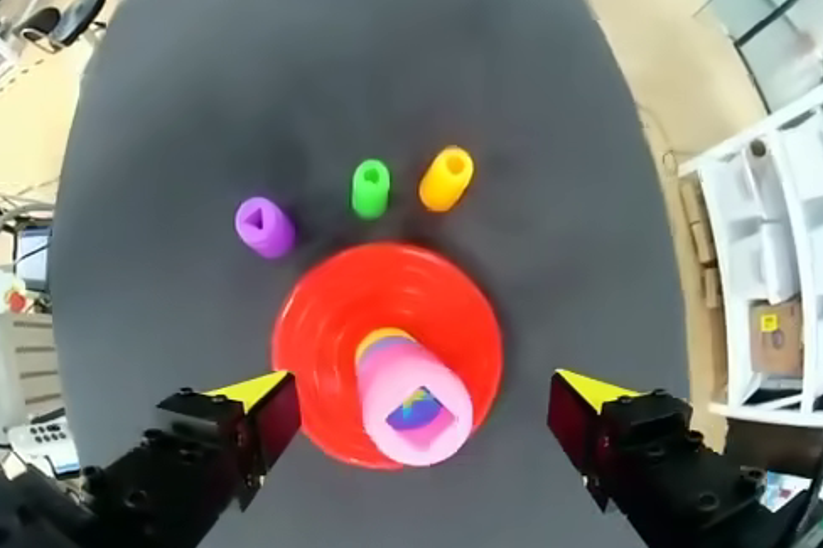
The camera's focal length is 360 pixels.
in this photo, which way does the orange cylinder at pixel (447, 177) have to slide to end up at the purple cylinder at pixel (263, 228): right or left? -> Left
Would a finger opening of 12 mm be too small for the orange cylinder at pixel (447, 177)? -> Yes
